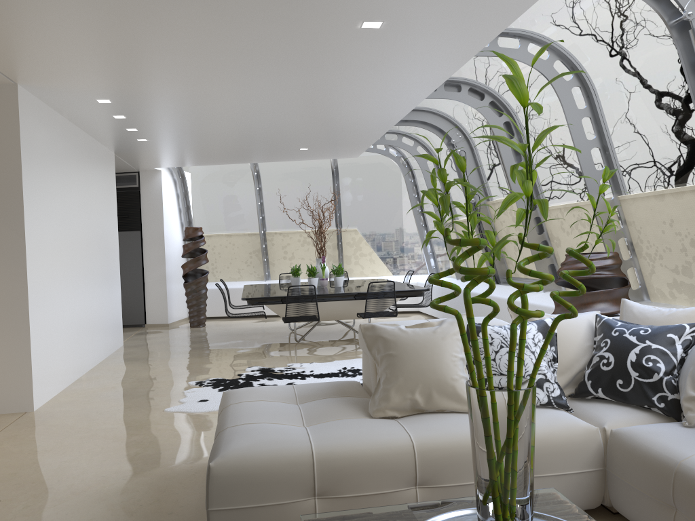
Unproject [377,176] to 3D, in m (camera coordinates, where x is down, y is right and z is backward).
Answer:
(-1.64, 0.59, -11.75)

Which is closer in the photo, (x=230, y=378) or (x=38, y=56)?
(x=38, y=56)

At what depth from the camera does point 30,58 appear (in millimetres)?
4638

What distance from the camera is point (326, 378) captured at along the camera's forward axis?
20.3 ft

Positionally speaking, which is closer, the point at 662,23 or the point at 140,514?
the point at 140,514

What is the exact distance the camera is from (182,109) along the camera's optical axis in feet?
21.2

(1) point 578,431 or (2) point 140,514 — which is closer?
(1) point 578,431

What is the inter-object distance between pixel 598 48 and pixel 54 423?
554cm

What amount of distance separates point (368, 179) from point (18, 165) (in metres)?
7.31

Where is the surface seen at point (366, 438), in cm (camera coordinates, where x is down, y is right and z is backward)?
(82, 9, -276)

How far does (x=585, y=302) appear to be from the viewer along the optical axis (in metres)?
4.73

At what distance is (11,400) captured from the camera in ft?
17.5

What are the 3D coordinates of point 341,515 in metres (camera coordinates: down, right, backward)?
(0.89, -0.02, -2.09)

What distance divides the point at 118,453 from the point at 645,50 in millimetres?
4958

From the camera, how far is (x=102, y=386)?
6284 millimetres

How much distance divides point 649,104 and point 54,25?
14.8 ft

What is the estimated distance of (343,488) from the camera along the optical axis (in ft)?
8.67

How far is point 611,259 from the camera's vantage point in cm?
476

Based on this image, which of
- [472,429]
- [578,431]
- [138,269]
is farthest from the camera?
[138,269]

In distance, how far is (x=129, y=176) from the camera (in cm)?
1174

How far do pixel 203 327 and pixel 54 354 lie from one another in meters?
4.86

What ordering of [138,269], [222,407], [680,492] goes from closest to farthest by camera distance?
[680,492] → [222,407] → [138,269]

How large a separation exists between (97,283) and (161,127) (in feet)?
7.16
